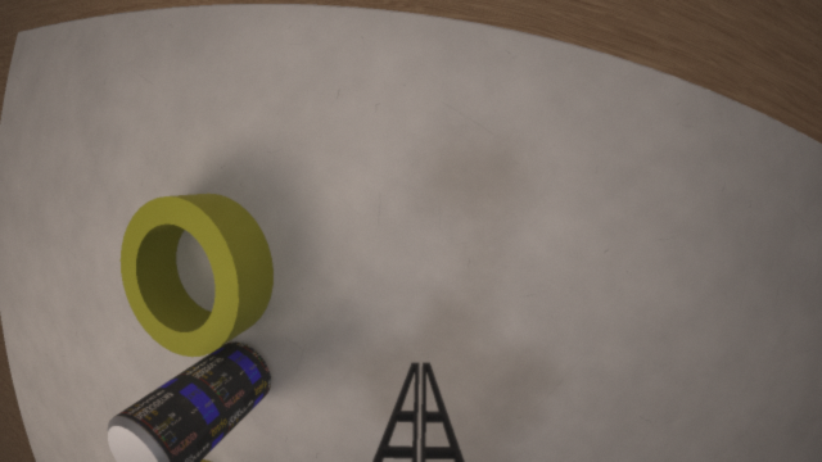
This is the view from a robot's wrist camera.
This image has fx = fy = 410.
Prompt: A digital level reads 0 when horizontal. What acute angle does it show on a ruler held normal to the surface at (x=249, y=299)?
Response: ~0°.

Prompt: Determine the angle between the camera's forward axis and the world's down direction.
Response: ~11°.

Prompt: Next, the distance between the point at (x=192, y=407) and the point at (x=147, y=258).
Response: ~0.122 m.

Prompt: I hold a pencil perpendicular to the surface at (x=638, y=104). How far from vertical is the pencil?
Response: ~0°.

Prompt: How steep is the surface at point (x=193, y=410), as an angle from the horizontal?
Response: ~90°.

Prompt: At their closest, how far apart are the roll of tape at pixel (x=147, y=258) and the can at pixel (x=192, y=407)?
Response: ~0.005 m.

